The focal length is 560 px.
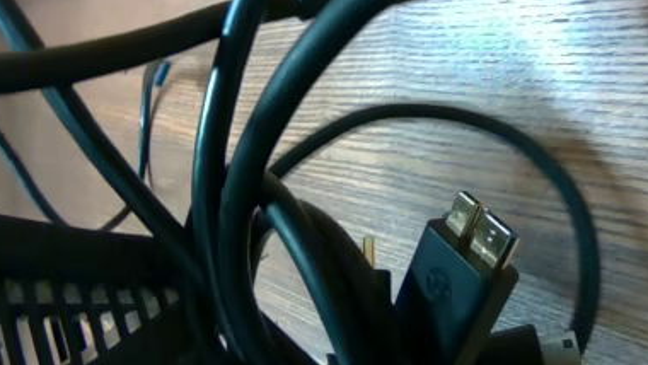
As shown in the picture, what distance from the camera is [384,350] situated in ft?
0.286

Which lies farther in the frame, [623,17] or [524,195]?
[524,195]

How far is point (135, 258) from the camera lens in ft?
0.445

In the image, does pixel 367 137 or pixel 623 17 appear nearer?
pixel 623 17

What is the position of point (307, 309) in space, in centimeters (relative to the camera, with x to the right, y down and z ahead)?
(-0.7, 5.7, 25.0)

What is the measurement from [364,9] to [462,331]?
0.172ft

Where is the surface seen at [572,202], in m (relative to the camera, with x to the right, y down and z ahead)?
(0.069, 0.005, 0.146)

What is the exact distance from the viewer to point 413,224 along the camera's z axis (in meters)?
0.195

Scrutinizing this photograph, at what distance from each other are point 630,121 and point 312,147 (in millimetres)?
133

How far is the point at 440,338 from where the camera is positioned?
9.1 cm

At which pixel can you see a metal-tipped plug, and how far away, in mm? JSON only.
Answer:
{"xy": [456, 272], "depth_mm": 86}

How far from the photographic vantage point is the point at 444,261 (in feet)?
0.288

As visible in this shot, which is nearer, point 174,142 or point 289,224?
point 289,224

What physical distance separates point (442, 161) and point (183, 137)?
0.654 ft

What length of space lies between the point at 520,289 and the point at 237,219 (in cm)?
9.8

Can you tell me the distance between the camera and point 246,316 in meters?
0.111

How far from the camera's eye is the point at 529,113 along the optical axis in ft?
0.509

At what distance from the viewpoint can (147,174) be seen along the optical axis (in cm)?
38.7
